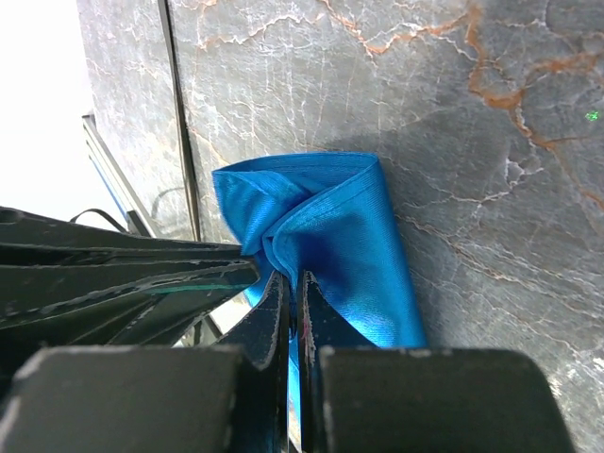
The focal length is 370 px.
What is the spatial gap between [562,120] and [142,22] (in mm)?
300

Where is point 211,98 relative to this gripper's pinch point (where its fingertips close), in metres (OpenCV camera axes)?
(-0.054, -0.102, 0.084)

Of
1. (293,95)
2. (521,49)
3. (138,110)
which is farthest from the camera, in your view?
(138,110)

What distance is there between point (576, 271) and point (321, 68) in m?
0.116

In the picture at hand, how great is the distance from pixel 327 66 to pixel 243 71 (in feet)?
0.213

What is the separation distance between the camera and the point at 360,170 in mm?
138

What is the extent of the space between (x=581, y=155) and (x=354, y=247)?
0.236 ft

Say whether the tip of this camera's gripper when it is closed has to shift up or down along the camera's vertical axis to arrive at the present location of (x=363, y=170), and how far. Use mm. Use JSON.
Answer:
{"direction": "up", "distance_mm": 42}

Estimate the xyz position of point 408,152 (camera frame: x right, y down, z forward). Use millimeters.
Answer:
(39, -27, 132)

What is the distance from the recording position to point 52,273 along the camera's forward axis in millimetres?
97

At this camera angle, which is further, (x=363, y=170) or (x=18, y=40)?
(x=18, y=40)

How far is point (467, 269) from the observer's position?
12.8cm

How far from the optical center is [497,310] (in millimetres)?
123

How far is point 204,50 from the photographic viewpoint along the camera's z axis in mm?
224

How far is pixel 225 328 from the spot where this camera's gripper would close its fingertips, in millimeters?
224

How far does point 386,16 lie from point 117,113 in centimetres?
38.5

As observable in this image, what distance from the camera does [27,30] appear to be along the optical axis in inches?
18.71

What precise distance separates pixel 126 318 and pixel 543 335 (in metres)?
0.132

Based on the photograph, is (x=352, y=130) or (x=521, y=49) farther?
(x=352, y=130)

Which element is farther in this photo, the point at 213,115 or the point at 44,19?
the point at 44,19

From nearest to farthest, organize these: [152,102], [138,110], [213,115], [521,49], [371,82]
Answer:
1. [521,49]
2. [371,82]
3. [213,115]
4. [152,102]
5. [138,110]

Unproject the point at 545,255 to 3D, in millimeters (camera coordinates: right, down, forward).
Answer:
(71, 8, 106)

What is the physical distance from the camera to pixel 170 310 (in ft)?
0.419

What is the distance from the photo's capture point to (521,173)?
0.105 metres

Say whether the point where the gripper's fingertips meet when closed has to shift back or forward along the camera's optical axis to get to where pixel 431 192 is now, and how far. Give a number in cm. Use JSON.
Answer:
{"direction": "back", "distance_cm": 1.9}

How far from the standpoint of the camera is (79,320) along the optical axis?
0.355 ft

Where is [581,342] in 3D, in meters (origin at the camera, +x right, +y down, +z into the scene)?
(0.081, 0.033, 0.106)
